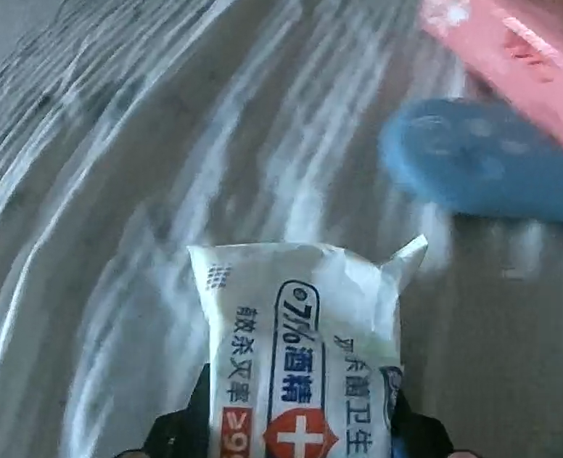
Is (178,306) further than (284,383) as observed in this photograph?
Yes

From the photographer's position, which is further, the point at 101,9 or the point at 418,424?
the point at 101,9

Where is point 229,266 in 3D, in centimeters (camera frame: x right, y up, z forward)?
(-1.4, -1.0, 11.7)

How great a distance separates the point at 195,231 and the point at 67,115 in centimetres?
10.2

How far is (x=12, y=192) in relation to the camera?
0.556ft

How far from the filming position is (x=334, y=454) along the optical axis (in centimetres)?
8.3

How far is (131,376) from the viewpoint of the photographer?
126 millimetres

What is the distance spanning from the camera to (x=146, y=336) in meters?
0.134

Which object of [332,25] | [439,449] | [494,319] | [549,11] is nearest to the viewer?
[439,449]

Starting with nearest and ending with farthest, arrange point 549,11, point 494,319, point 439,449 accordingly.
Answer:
point 439,449
point 494,319
point 549,11

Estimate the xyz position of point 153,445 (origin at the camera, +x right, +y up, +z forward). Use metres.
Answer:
(-0.027, -0.044, 0.081)

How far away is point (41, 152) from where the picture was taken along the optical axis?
18.2 centimetres

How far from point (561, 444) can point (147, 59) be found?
0.249 m

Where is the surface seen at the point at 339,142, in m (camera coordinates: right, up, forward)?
(0.023, 0.035, 0.179)

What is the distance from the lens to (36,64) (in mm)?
227

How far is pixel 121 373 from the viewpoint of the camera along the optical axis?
0.127 metres

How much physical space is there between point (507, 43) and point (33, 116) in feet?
0.743

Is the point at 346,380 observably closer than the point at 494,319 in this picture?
Yes

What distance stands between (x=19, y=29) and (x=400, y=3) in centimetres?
26.3

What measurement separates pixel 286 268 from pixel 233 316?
0.019 m

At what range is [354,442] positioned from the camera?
0.085m

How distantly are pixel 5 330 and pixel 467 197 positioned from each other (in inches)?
6.79

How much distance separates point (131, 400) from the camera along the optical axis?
0.399 ft
